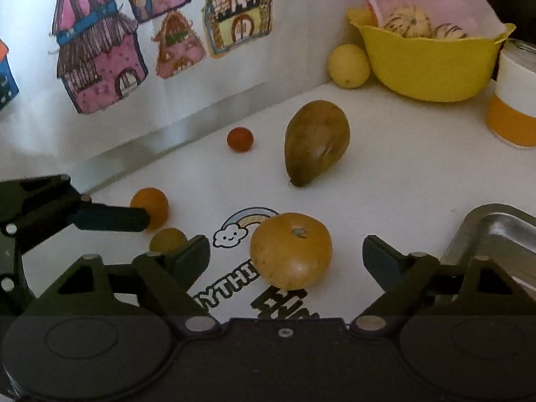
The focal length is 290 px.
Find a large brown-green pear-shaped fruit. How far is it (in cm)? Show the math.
Location: (316, 143)
Endpoints: (285, 168), (342, 111)
Size in pixels = √((342 − 285)² + (168 − 111)²) = 81 px
Actual size ≈ 6.5 cm
Distance from the camera = focal length × actual size / size in pixels = 290 × 6.5 / 81 = 23.3 cm
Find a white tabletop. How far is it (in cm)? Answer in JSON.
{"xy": [419, 174], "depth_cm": 23.4}
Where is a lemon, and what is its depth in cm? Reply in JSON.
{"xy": [349, 66], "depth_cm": 34.2}
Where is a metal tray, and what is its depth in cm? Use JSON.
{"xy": [516, 244], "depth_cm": 16.3}
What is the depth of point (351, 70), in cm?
34.3
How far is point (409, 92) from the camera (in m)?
0.314
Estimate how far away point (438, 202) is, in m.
0.209
